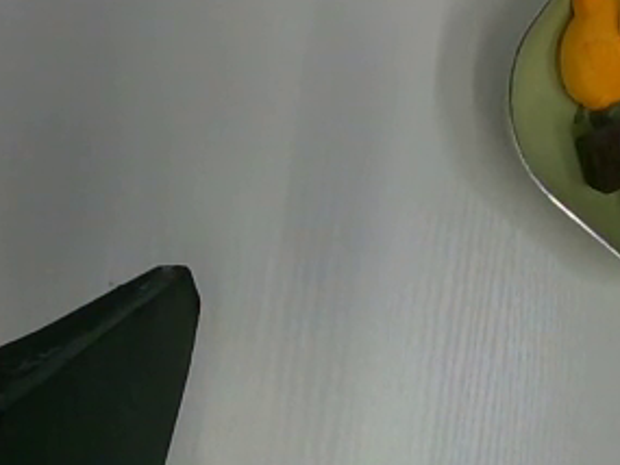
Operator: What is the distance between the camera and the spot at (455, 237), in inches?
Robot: Approximately 13.1 inches.
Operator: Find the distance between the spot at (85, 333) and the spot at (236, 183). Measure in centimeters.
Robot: Approximately 20.2 centimeters.
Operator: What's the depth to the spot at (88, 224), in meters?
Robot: Approximately 0.307 meters.
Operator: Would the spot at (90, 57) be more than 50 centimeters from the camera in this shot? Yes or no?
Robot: No.
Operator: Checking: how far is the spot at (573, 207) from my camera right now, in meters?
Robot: Approximately 0.329 meters.
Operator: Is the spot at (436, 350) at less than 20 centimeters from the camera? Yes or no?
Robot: No.
